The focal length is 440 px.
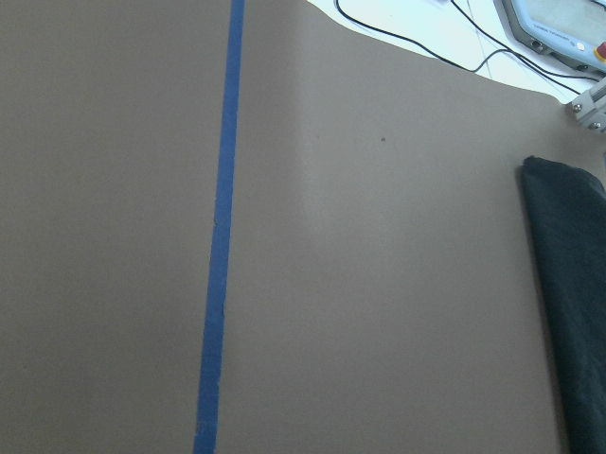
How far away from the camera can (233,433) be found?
21.0 cm

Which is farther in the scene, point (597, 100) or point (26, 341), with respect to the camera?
point (597, 100)

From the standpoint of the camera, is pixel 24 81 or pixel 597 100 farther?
pixel 597 100

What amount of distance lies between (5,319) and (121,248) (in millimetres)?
59

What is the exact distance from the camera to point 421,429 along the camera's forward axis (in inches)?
9.76

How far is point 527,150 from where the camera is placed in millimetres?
412

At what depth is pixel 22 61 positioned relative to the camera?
25.2 centimetres

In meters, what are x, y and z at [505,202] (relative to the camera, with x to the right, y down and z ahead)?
(0.167, -0.022, 0.365)

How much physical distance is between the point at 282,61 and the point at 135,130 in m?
0.131

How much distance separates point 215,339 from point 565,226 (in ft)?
1.017

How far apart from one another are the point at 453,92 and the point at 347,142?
147 millimetres

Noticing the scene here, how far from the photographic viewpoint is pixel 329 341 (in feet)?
0.817

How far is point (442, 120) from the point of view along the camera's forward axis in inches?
15.00

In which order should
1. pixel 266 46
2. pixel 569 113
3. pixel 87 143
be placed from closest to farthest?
1. pixel 87 143
2. pixel 266 46
3. pixel 569 113

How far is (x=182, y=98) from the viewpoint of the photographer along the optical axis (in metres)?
0.283

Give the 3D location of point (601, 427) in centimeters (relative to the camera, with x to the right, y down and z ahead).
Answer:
(20.0, 13.3, 29.3)

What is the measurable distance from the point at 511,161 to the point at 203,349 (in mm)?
318

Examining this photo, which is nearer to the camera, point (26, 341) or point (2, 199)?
point (26, 341)

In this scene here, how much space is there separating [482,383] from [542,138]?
0.270m

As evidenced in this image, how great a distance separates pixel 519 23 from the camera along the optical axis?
2.374 feet

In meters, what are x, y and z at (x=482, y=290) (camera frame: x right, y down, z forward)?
(0.126, 0.043, 0.311)

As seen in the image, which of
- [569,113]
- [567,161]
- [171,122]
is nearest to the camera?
[171,122]

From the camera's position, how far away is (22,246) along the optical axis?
21.0 cm
